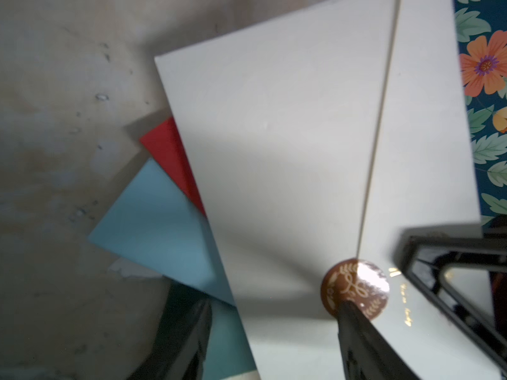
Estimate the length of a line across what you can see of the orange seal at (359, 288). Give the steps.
Actual span ≈ 3.1 cm
Edge pixels: (321, 285), (388, 291)
Span in pixels = sqrt((388 - 321)^2 + (291 - 285)^2) = 67 px
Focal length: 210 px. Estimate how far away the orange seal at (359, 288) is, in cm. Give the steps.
Depth = focal length * actual span / span in pixels = 210 * 3.1 / 67 = 9.7 cm
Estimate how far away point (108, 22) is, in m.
0.081
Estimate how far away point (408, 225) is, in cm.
9.1
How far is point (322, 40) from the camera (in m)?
0.075
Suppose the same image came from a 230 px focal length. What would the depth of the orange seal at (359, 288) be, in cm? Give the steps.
Depth = focal length * actual span / span in pixels = 230 * 3.1 / 67 = 10.6 cm
